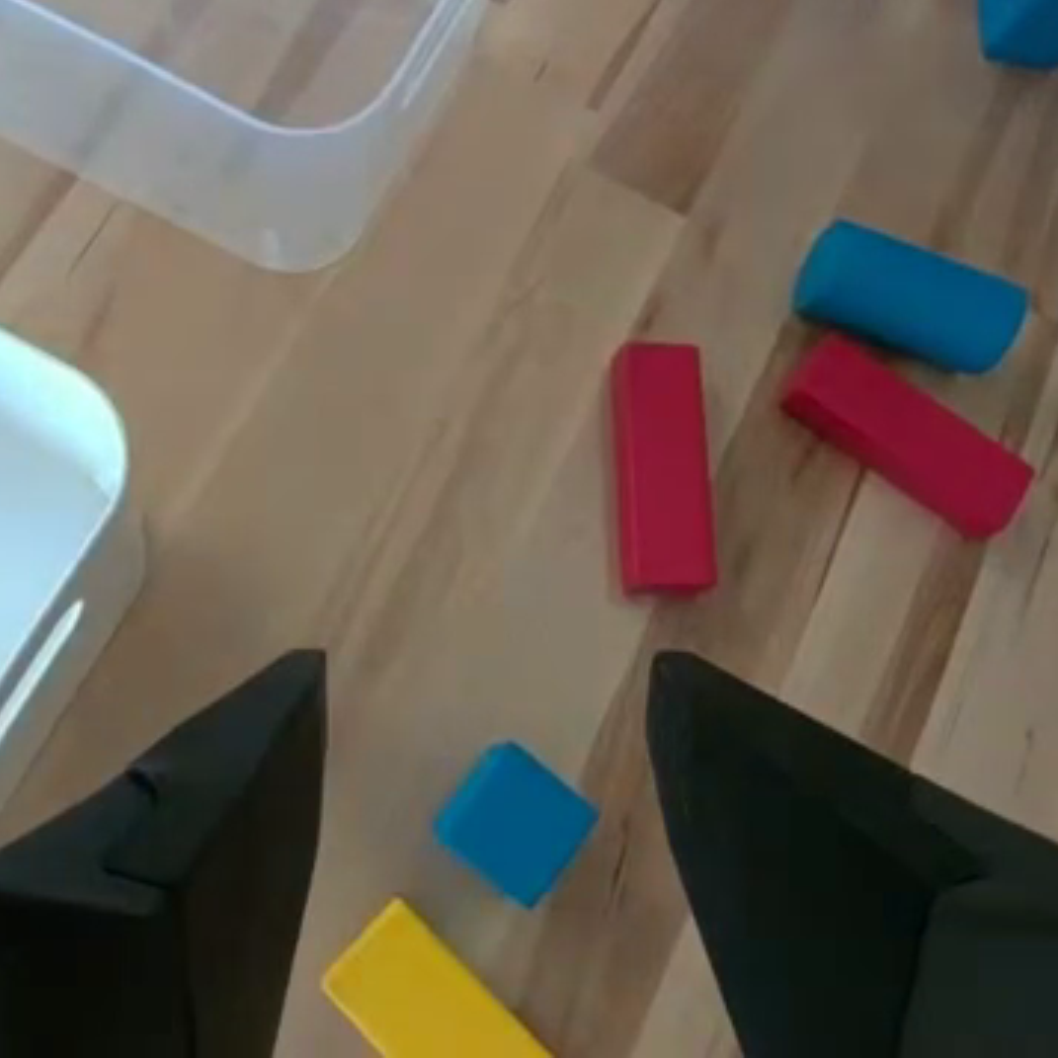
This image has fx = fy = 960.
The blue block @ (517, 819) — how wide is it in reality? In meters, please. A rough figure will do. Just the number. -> 0.03
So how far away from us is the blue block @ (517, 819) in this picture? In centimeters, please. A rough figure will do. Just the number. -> 24
